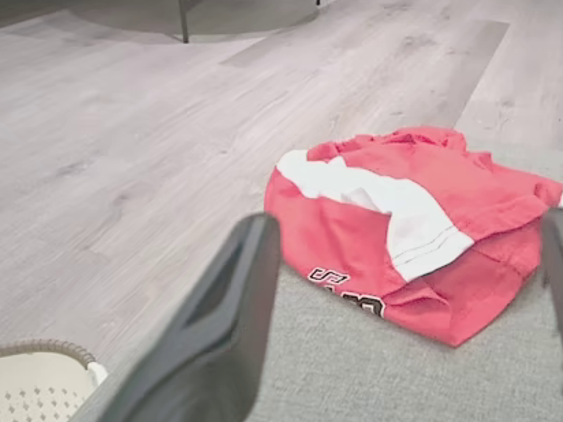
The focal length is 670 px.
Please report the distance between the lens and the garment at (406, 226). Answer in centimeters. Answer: 37.8 centimeters
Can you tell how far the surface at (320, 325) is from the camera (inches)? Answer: 14.6 inches
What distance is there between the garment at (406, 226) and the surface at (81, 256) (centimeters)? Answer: 83.9 centimeters
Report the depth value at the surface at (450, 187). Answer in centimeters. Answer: 39.3 centimeters
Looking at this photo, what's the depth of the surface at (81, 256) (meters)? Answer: 1.124 meters
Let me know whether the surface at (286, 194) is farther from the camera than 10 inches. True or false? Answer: true
